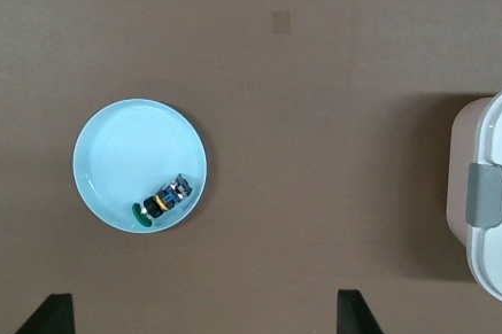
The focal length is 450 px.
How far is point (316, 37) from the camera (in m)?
0.591
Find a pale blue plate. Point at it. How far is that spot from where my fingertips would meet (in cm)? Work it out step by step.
Where the fingertips would meet: pixel (208, 300), depth: about 16.4 cm
Pale blue plate: pixel (132, 149), depth: about 62.1 cm
Ahead = object depth - fingertip depth = 62.1 - 16.4 = 45.7 cm
Right of the fingertips: about -13.5 cm
Down from the fingertips: about -3.8 cm
Distance = sqrt(ahead^2 + right^2 + down^2) = sqrt(45.7^2 + (-13.5)^2 + (-3.8)^2) = 47.8 cm
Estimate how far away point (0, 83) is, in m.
0.626
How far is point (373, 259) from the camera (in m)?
0.614
